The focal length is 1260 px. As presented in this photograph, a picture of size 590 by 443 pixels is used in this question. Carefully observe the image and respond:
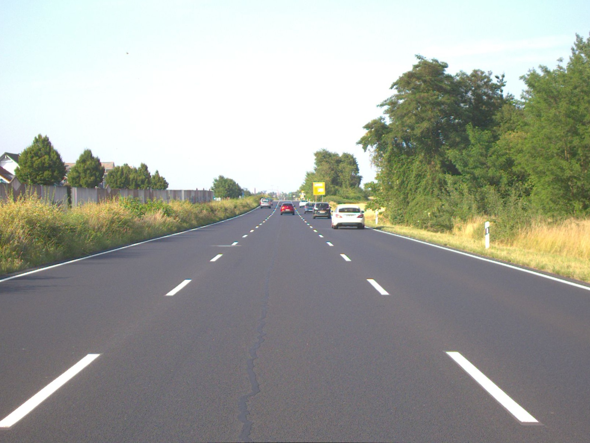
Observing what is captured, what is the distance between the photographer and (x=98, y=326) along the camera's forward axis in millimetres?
15214

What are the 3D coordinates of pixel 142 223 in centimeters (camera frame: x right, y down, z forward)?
(-602, 10, 4992)

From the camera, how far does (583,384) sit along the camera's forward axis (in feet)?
35.1

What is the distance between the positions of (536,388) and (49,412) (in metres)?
4.02

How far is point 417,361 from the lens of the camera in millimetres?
12157

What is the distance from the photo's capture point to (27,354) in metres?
12.5

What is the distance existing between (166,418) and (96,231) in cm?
3344

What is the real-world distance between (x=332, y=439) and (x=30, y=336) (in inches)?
279

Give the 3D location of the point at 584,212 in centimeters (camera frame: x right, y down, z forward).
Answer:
(1604, -51, 7010)

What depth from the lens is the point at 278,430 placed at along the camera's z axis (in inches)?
331

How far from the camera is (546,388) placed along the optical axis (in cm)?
1049

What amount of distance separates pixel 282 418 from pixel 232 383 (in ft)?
5.92

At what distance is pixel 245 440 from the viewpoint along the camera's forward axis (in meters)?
7.98

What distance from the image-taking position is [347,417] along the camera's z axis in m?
9.03

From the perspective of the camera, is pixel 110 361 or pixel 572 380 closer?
pixel 572 380

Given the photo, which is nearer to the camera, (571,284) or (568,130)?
(571,284)

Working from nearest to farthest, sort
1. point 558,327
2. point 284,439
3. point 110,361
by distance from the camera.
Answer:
point 284,439 → point 110,361 → point 558,327

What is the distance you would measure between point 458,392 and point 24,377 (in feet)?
12.3

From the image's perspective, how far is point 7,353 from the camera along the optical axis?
12734 millimetres

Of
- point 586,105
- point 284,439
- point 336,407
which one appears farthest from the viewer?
point 586,105

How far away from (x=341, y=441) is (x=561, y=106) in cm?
6179

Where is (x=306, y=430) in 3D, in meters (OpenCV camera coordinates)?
(0.08, 1.37, 8.33)
